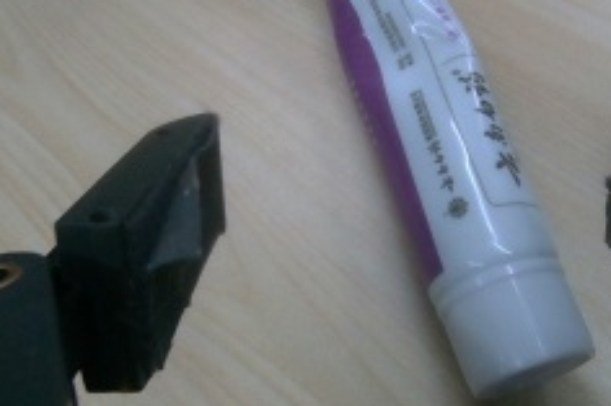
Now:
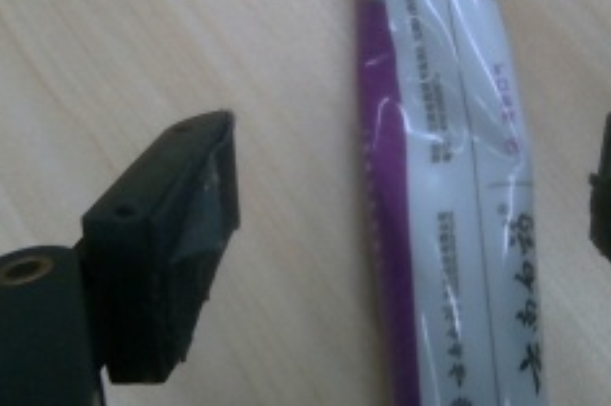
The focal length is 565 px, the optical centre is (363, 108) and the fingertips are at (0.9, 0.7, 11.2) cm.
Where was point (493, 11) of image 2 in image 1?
out of view
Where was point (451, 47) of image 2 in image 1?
out of view
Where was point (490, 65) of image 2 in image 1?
out of view
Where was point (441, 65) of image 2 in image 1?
[388, 5]
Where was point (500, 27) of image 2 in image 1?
out of view
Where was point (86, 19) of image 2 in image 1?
[136, 73]
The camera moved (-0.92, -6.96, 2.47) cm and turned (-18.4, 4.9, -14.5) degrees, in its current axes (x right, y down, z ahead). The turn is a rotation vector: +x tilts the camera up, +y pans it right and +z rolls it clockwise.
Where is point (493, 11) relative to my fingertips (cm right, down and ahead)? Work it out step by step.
Match in image 1: out of view, so can't triangulate
Depth by eye ≈ 12.7 cm
Right of the camera = (x − centre x) × depth ÷ focal length = (493 − 363) × 12.7 ÷ 565 = 2.9 cm
Down from the camera = (y − centre y) × depth ÷ focal length = (11 − 108) × 12.7 ÷ 565 = -2.2 cm
From the fingertips = (right, down, depth) − fingertips = (2.9, -2.2, 12.7) − (0.9, 0.7, 11.2) = (2.0, -2.9, 1.5) cm
Between the fingers? no
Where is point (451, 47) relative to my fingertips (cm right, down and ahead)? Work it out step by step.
Match in image 1: out of view, so can't triangulate
Depth by eye ≈ 12.3 cm
Right of the camera = (x − centre x) × depth ÷ focal length = (451 − 363) × 12.3 ÷ 565 = 1.9 cm
Down from the camera = (y − centre y) × depth ÷ focal length = (47 − 108) × 12.3 ÷ 565 = -1.3 cm
From the fingertips = (right, down, depth) − fingertips = (1.9, -1.3, 12.3) − (0.9, 0.7, 11.2) = (1.0, -2.0, 1.1) cm
Between the fingers? no
